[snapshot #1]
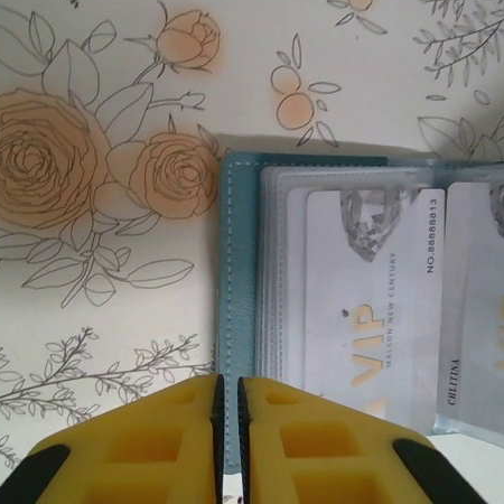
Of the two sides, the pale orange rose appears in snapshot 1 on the left.
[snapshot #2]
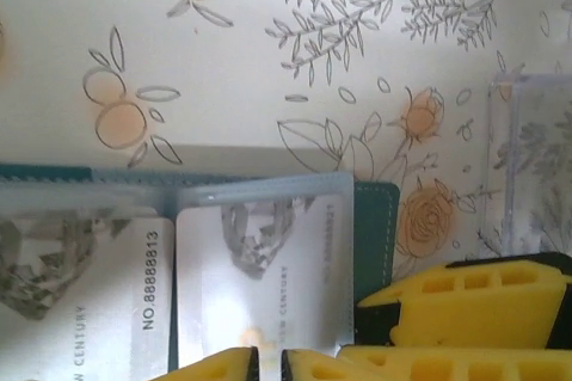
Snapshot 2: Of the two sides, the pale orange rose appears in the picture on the right.
